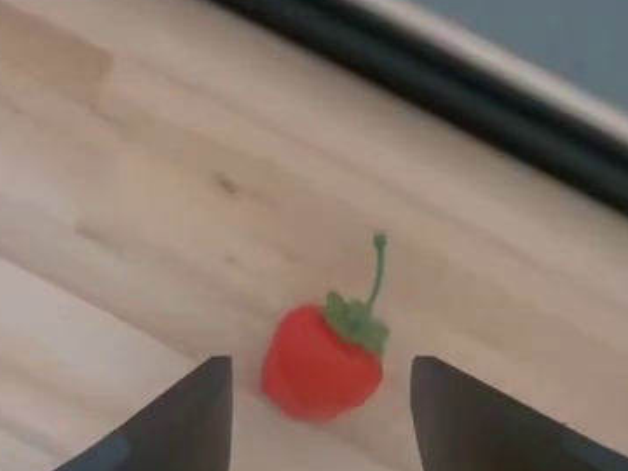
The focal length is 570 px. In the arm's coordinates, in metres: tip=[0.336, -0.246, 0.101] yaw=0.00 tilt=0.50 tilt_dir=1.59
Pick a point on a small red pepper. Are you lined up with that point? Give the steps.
Small red pepper: pixel (321, 370)
Where the gripper would land: (311, 365)
Error right in the image ≈ 0.004 m
Error up in the image ≈ -0.002 m
Image right, in the arm's axes = (cos(yaw), sin(yaw)) = (cos(0.00), sin(0.00)) = (1.000, 0.000)
Image up, in the arm's axes = (-sin(yaw), cos(yaw)) = (0.000, 1.000)
Move = error right × image right + error up × image up = 0.004 × (1.000, 0.000) + (-0.002) × (0.000, 1.000) = (0.004, -0.002) m
Goal = tip + move = (0.336, -0.246) + (0.004, -0.002) = (0.340, -0.248) m
Length of the move = √(0.004² + (-0.002)²) = 0.004 m
Lined up (within 0.02 m)? 0.004 < 0.02, so yes
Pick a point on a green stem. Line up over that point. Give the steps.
Green stem: pixel (379, 238)
Where the gripper would land: (311, 365)
Error right in the image ≈ 0.029 m
Error up in the image ≈ 0.049 m
Image right, in the arm's axes = (cos(yaw), sin(yaw)) = (cos(0.00), sin(0.00)) = (1.000, 0.000)
Image up, in the arm's axes = (-sin(yaw), cos(yaw)) = (0.000, 1.000)
Move = error right × image right + error up × image up = 0.029 × (1.000, 0.000) + 0.049 × (0.000, 1.000) = (0.029, 0.049) m
Goal = tip + move = (0.336, -0.246) + (0.029, 0.049) = (0.365, -0.197) m
Length of the move = √(0.029² + 0.049²) = 0.057 m
Lined up before the move (within 0.02 m)? 0.057 ≥ 0.02, so no
